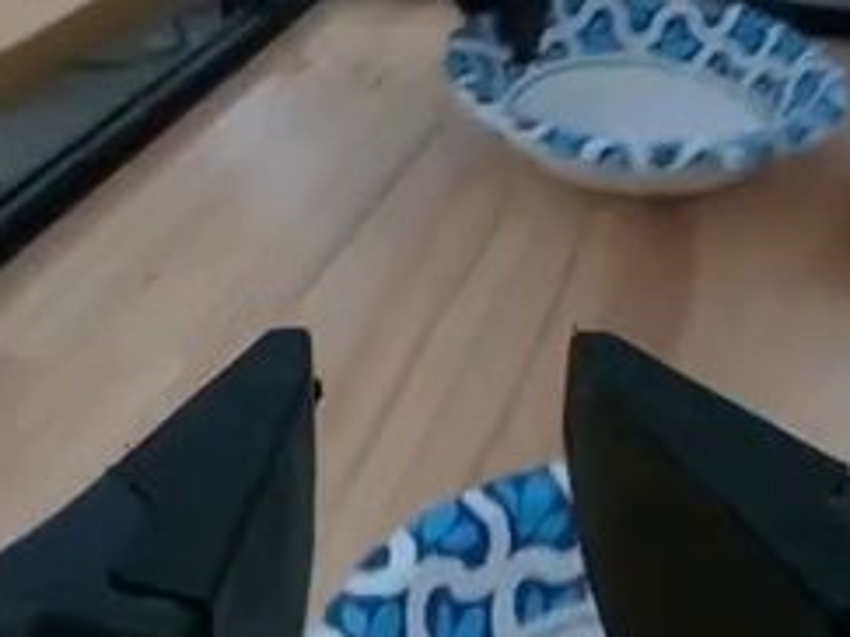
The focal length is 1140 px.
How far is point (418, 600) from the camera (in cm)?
27.8
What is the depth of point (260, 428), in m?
0.083
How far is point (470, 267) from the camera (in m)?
0.470
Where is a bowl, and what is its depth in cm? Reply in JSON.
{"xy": [676, 89], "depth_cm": 57.0}
